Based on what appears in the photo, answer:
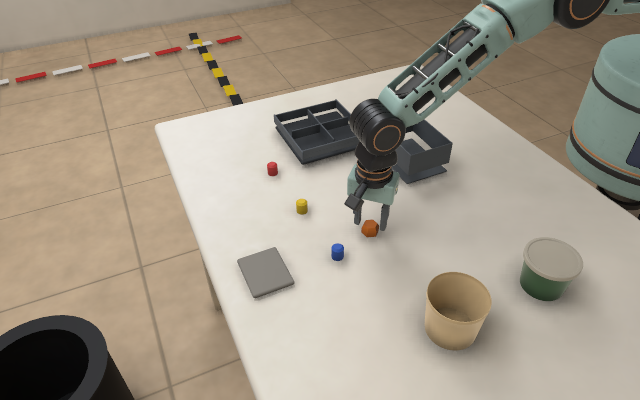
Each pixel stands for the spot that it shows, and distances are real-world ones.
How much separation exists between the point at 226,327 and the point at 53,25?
2.934 meters

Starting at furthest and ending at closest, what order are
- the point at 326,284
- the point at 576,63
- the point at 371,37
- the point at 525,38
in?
the point at 371,37 → the point at 576,63 → the point at 326,284 → the point at 525,38

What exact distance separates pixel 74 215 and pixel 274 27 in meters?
2.239

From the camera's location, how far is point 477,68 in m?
0.790

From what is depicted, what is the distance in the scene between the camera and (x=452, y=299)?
0.834 metres

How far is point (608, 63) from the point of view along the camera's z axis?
107.0cm

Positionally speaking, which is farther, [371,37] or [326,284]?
[371,37]

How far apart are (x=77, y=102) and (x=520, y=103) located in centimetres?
261.2

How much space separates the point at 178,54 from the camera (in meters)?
3.419

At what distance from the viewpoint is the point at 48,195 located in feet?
7.469

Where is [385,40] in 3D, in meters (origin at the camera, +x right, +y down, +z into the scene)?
(0.474, -1.153, 3.550)

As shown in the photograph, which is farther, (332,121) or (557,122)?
(557,122)

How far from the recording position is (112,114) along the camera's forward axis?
2819 mm

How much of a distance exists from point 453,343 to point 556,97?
8.433ft

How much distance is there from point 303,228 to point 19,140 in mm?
2294

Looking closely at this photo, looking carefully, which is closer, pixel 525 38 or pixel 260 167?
pixel 525 38

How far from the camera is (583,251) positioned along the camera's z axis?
94.5 centimetres

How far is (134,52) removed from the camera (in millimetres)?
3454

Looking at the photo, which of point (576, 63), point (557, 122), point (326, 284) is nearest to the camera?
point (326, 284)

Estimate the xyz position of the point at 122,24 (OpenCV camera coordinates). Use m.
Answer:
(-1.490, -1.324, 3.705)

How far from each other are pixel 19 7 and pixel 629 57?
370.4 centimetres

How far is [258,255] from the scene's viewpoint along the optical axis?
3.069 feet

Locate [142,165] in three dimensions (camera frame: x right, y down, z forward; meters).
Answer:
(-0.883, -0.172, 2.443)
